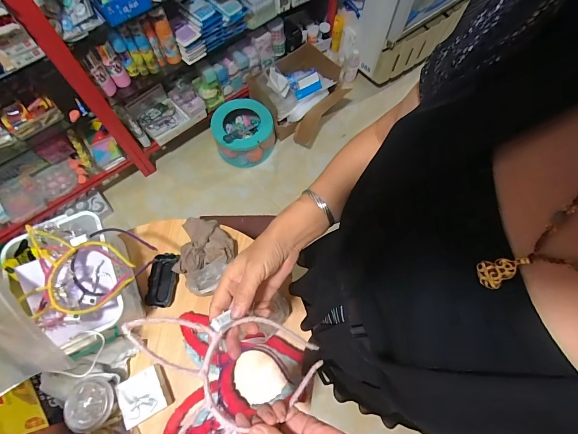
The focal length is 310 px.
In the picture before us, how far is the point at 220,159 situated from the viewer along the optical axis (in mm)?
1566

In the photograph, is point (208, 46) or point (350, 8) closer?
point (208, 46)

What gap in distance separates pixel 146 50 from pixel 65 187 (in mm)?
668

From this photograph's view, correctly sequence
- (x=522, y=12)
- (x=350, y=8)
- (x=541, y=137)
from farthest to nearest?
(x=350, y=8), (x=522, y=12), (x=541, y=137)

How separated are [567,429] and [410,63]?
6.089 feet

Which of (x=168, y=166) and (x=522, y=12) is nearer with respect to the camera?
(x=522, y=12)

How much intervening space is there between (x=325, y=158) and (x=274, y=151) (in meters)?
0.26

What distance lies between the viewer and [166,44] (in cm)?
111.8

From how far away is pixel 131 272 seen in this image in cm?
53.1

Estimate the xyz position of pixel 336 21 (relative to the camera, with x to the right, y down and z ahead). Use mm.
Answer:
(243, -1002, 1591)

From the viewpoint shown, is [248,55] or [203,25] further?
[248,55]

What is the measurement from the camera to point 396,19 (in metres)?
1.41

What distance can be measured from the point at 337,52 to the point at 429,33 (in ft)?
1.54

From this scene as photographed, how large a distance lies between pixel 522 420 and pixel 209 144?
1.57 m

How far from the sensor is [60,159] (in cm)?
136.2

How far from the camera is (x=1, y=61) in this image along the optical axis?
0.83 m

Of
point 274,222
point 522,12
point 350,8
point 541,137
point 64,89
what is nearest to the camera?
point 541,137

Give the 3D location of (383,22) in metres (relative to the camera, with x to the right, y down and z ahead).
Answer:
(0.457, -0.946, 1.509)

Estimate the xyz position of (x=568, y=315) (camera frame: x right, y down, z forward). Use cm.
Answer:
(14.5, 5.1, 16.4)

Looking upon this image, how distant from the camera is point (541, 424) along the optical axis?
0.17m

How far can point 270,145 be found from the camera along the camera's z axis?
1590mm

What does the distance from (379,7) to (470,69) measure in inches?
59.24

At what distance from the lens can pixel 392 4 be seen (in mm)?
1445
